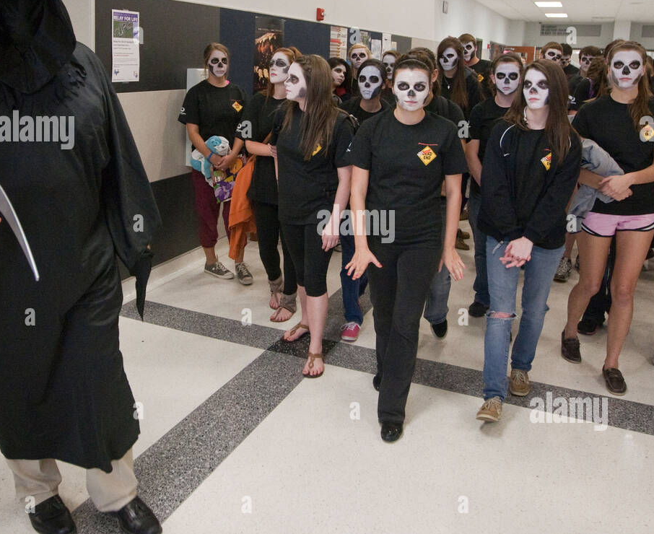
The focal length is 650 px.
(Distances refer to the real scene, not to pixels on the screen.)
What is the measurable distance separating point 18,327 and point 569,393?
7.89ft

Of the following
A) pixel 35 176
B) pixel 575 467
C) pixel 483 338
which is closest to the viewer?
pixel 35 176

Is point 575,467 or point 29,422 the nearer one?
point 29,422

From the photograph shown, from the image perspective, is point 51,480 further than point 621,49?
No

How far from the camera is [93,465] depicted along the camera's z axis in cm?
195

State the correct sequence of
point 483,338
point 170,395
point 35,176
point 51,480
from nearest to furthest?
point 35,176 → point 51,480 → point 170,395 → point 483,338

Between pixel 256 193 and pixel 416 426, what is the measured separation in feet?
5.40

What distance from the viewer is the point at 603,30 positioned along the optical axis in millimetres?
16419

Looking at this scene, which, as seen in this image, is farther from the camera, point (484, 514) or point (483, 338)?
point (483, 338)

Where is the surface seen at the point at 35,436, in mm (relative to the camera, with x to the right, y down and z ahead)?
(-854, 499, 1954)

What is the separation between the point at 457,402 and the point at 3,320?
1949mm

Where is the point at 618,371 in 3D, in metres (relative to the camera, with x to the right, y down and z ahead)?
(1.45, 0.52, 3.17)

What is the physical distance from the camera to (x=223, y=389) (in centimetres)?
302

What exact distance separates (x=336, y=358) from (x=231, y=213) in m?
1.32

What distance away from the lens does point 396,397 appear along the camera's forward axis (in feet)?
8.61

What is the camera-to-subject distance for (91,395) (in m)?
1.91

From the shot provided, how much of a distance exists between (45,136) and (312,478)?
1468mm

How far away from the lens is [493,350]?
9.00ft

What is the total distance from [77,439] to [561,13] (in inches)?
591

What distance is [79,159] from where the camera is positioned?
1789 millimetres

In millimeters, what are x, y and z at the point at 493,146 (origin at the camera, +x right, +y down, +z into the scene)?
(703, -510, 2700)

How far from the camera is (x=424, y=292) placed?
2.59 meters

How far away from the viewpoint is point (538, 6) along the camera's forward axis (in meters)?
12.7
